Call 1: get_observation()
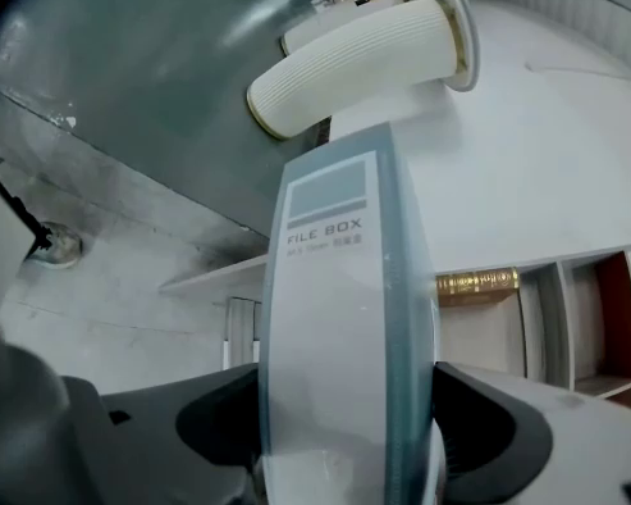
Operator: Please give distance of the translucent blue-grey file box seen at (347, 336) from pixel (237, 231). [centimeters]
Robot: roughly 59.3 centimetres
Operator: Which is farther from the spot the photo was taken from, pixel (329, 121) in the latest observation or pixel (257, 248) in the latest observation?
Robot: pixel (329, 121) in the latest observation
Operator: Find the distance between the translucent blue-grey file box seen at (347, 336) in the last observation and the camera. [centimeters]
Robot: roughly 6.1 centimetres
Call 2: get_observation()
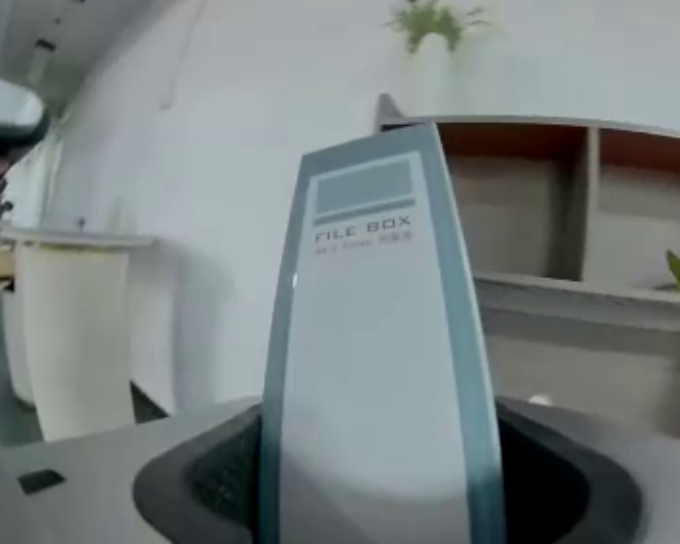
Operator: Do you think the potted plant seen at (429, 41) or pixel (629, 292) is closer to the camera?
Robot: pixel (629, 292)
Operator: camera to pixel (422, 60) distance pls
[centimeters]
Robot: roughly 42.0 centimetres
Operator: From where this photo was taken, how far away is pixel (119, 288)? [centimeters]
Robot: roughly 67.8 centimetres
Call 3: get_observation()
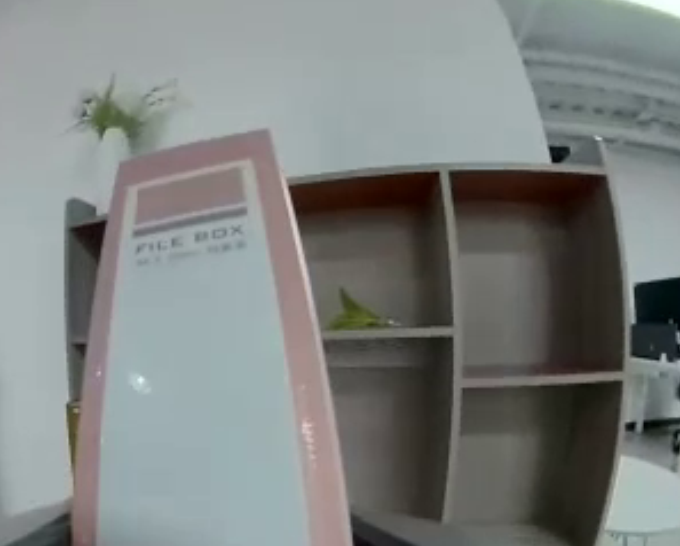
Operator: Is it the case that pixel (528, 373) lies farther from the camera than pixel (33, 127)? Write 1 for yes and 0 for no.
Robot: 0
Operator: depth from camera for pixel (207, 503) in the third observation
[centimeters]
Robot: roughly 6.7 centimetres
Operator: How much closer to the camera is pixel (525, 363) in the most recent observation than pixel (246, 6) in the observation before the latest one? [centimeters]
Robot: 30.5 centimetres
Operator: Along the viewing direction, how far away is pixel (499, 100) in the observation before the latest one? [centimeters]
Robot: roughly 43.4 centimetres
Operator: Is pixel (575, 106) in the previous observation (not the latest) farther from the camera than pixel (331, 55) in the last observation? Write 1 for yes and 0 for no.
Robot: 0
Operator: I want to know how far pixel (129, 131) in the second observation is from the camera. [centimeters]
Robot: roughly 130.6 centimetres
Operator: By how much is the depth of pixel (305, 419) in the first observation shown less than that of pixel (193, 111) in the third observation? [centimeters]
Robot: 59.8 centimetres
